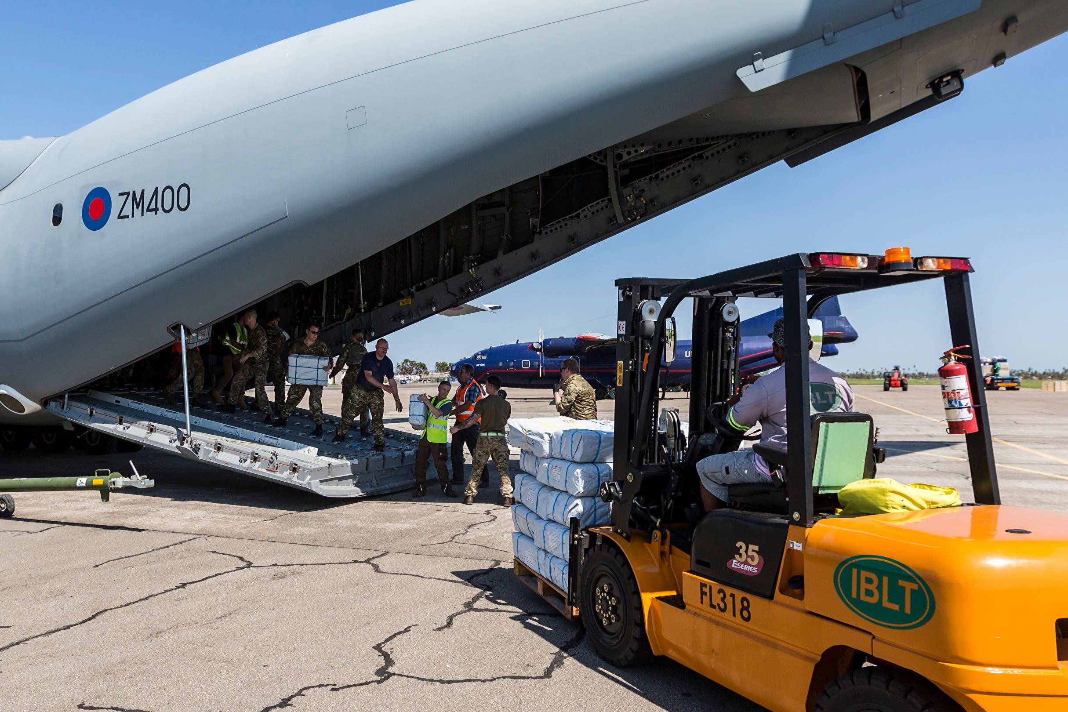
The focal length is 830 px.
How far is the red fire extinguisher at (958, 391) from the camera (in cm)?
352.7
